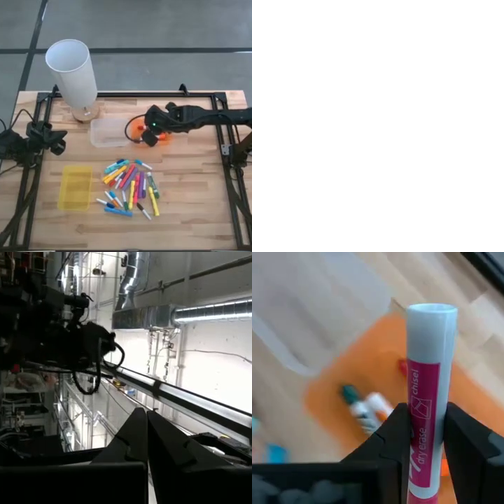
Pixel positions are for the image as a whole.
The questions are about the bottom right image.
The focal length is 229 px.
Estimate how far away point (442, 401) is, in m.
0.09
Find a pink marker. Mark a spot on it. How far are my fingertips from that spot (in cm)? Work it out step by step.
Where the fingertips would meet: pixel (430, 415), depth ≈ 10.9 cm
Pink marker: pixel (427, 378), depth ≈ 8.2 cm
Ahead = object depth - fingertip depth = 8.2 - 10.9 = -2.7 cm
Right of the fingertips ≈ -0.4 cm
Down from the fingertips ≈ -1.8 cm
Straight-line distance = √(ahead² + right² + down²) = √((-2.7)² + (-0.4)² + (-1.8)²) = 3.3 cm
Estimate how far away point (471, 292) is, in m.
0.32
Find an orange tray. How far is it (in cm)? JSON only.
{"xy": [486, 416], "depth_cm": 28.5}
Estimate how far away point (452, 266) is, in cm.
32.9
